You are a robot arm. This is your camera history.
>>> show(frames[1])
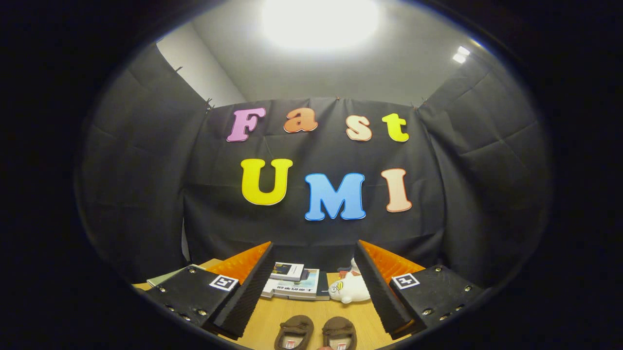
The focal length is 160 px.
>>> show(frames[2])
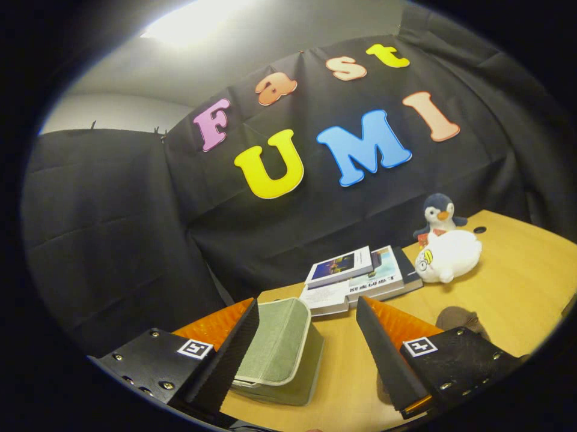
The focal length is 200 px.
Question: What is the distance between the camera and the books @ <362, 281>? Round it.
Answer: approx. 50 cm

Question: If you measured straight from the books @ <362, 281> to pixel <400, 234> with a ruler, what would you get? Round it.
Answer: approx. 40 cm

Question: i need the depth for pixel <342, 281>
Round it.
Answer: approx. 55 cm

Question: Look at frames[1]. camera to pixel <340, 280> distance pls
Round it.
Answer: approx. 49 cm

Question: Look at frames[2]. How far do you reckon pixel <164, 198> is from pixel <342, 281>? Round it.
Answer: approx. 111 cm

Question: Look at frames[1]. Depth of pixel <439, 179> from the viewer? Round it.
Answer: approx. 81 cm

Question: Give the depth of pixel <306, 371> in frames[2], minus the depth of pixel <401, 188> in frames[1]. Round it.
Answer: -57 cm

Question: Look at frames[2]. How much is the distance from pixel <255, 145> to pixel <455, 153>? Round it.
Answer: approx. 93 cm

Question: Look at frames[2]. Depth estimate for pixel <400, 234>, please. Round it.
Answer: approx. 76 cm

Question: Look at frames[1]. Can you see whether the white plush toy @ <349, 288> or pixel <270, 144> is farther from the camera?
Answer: pixel <270, 144>

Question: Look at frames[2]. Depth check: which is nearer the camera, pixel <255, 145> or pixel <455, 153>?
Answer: pixel <455, 153>

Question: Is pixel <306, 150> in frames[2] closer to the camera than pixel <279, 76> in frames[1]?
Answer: yes

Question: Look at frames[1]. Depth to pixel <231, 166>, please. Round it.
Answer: approx. 96 cm

